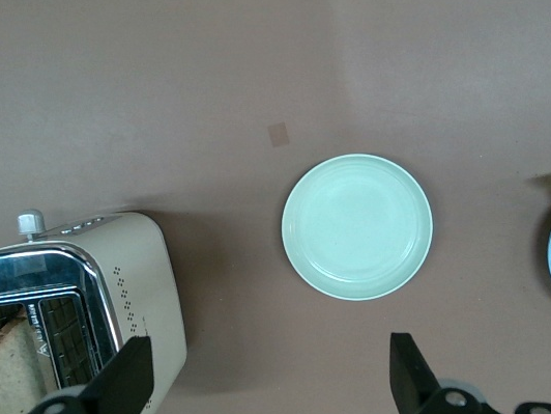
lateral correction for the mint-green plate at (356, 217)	right
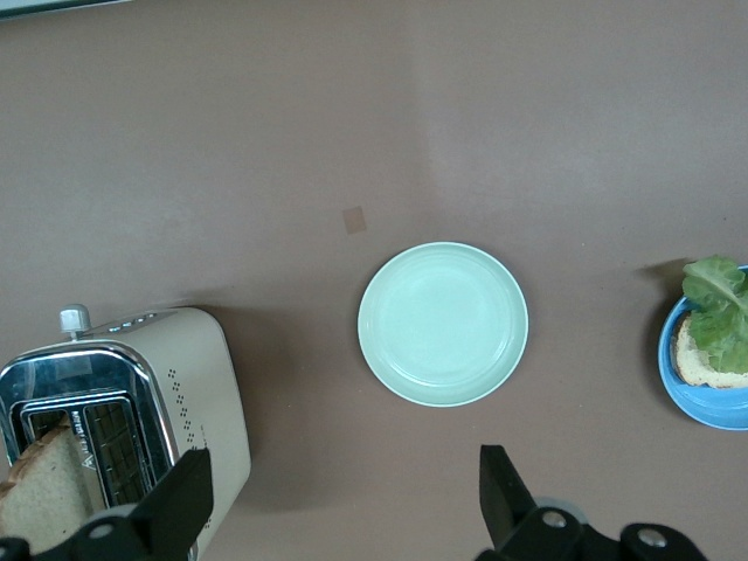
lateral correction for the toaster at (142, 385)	left
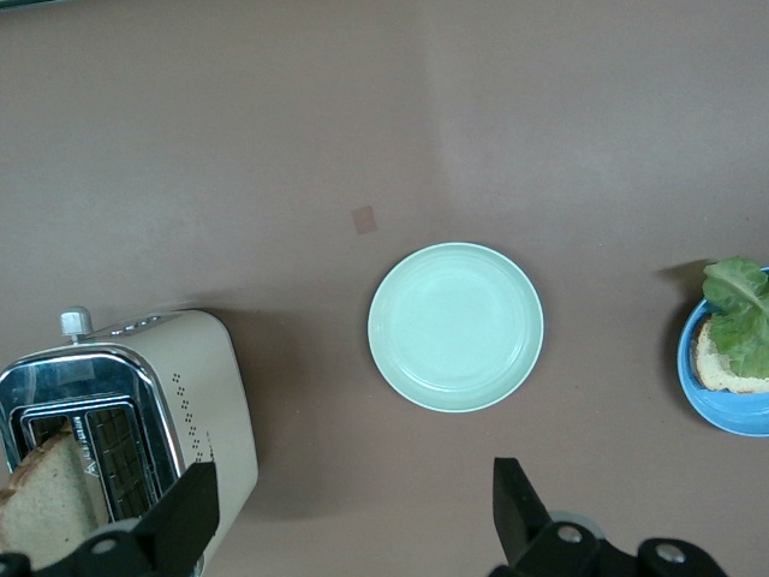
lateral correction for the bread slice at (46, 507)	left
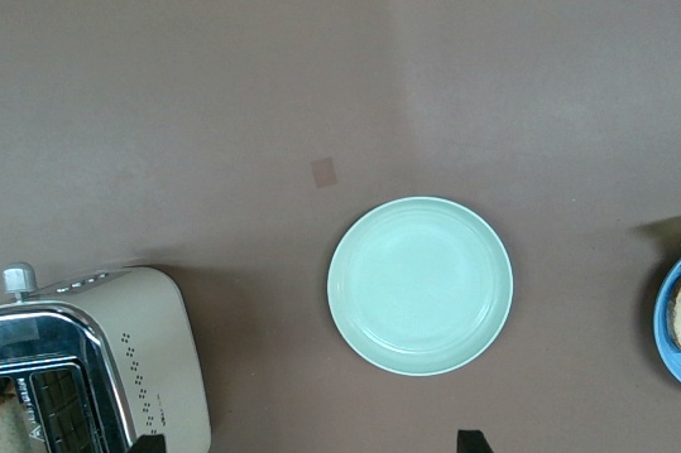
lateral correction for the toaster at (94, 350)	left
